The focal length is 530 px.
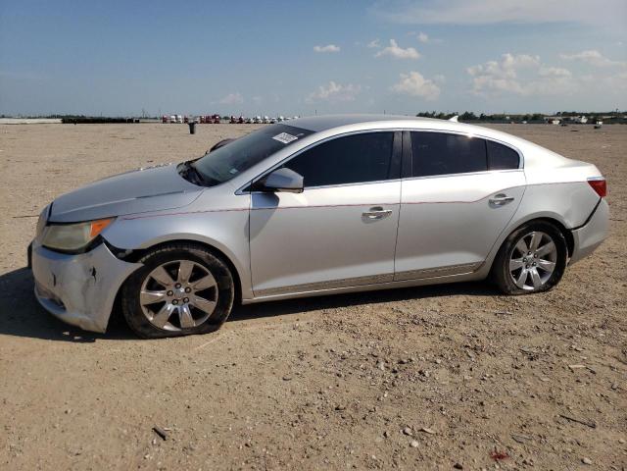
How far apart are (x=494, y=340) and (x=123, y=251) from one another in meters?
2.84

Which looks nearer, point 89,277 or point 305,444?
point 305,444

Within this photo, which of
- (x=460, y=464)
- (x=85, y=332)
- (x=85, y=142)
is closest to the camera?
(x=460, y=464)

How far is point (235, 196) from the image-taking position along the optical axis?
404 cm

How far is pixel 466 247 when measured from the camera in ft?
15.5

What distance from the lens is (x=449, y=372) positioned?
364 centimetres

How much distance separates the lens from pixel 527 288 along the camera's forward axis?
5.06 meters

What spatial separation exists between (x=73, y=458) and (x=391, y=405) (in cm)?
177

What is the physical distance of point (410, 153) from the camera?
15.0 ft

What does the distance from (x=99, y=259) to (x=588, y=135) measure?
39285 mm

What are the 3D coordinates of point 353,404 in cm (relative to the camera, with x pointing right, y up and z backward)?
(24, -102, -322)

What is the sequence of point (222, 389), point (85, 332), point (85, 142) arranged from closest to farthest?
point (222, 389)
point (85, 332)
point (85, 142)

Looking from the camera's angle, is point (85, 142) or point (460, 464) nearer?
point (460, 464)

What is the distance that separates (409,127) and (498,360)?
207 centimetres

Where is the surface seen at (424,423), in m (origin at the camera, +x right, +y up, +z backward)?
(0.64, -1.07, -3.05)

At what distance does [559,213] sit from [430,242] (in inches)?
53.8

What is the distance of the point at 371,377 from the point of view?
11.7ft

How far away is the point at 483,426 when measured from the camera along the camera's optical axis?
3.04 meters

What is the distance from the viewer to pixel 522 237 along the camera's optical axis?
491 centimetres

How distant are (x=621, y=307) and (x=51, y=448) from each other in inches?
181

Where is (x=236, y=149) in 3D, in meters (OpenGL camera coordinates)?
(-0.70, 0.78, -4.87)

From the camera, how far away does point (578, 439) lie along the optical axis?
116 inches

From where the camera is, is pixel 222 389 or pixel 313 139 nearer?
pixel 222 389
